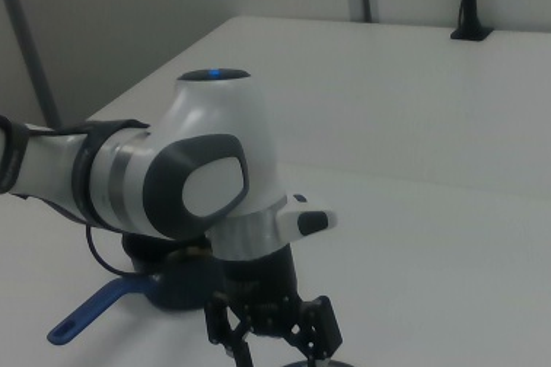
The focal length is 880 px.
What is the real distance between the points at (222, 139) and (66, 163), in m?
0.144
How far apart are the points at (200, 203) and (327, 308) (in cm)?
20.2
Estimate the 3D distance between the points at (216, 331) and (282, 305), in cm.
9.9
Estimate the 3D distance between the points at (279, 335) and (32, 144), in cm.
31.0
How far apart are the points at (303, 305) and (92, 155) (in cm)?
25.9
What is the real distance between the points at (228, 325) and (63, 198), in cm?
25.0
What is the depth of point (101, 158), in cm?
77.6
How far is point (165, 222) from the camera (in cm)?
75.4
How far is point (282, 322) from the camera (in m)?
0.907
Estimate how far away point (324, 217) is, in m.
0.878
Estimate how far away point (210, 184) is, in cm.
76.8
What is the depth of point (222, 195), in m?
0.779
